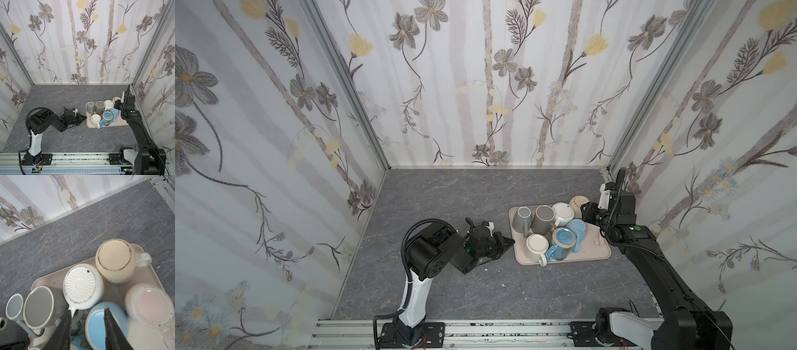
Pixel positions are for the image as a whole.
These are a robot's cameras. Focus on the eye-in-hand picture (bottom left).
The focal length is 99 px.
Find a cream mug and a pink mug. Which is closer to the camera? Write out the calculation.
Cream mug: at (114, 259), depth ≈ 19.7 cm
Pink mug: at (151, 305), depth ≈ 14.8 cm
Depths: 14.8 < 19.7
Answer: pink mug
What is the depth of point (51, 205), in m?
0.453
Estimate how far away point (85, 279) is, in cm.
18.8
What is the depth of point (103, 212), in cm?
38.4
